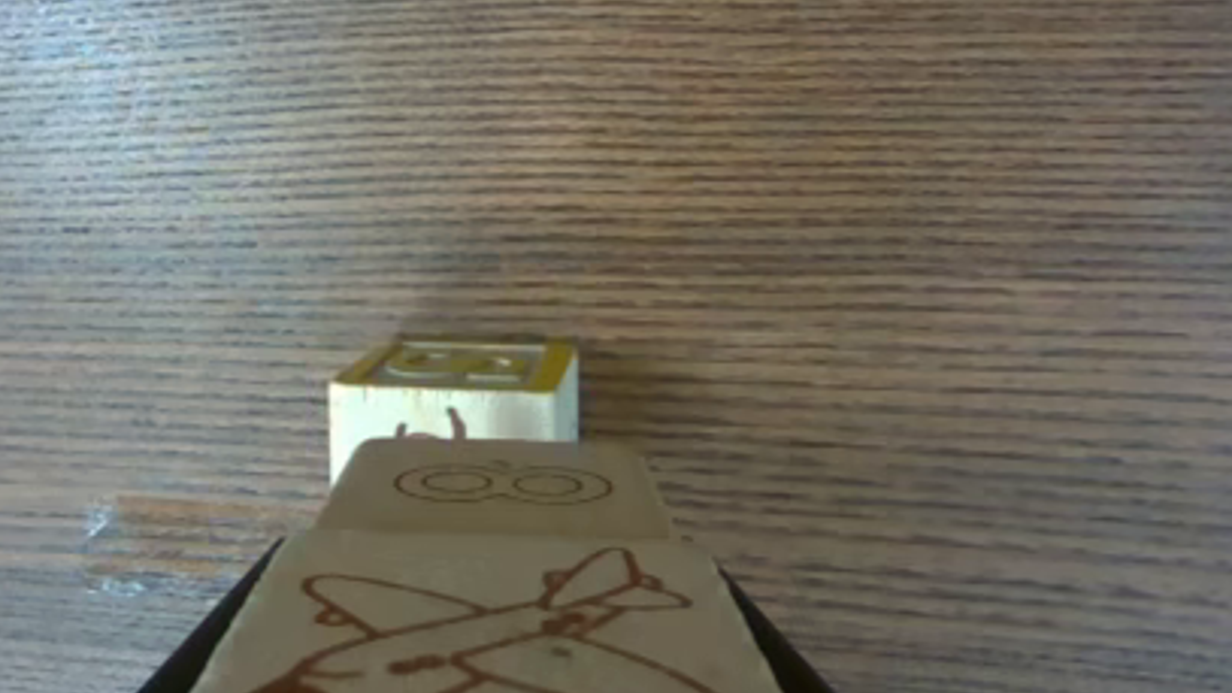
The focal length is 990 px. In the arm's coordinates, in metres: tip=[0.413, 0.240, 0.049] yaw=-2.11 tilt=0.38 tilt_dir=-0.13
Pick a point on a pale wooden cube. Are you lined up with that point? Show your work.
Pale wooden cube: at (443, 388)
Spot straight below the gripper: (551, 418)
Error right in the picture ≈ -0.012 m
Error up in the picture ≈ 0.012 m
Picture right, in the arm's axes = (cos(yaw), sin(yaw)) = (cos(-2.11), sin(-2.11)) = (-0.513, -0.858)
Picture up, in the arm's axes = (-sin(yaw), cos(yaw)) = (0.858, -0.513)
Move = error right × picture right + error up × picture up = -0.012 × (-0.513, -0.858) + 0.012 × (0.858, -0.513) = (0.016, 0.004) m
Goal = tip + move = (0.413, 0.240) + (0.016, 0.004) = (0.429, 0.244) m
Length of the move = √(0.016² + 0.004²) = 0.016 m
Lined up (within 0.02 m)? 0.016 < 0.02, so yes
